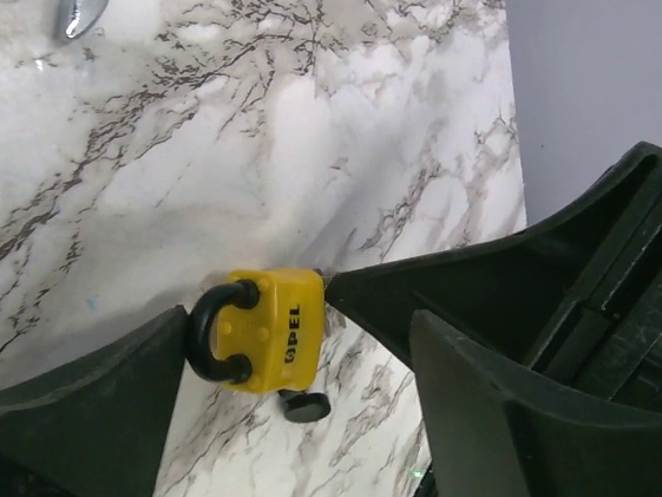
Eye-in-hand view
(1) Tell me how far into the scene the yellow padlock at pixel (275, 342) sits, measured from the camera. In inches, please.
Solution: I'd say 6.4 in.
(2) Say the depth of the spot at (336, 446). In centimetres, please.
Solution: Approximately 25.8 cm.
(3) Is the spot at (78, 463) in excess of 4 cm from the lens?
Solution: Yes
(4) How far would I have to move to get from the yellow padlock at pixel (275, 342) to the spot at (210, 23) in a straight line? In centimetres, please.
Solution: Close to 11.8 cm.
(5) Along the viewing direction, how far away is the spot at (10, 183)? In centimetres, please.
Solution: 12.4 cm, roughly.
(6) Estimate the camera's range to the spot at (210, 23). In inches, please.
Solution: It's roughly 6.6 in from the lens.
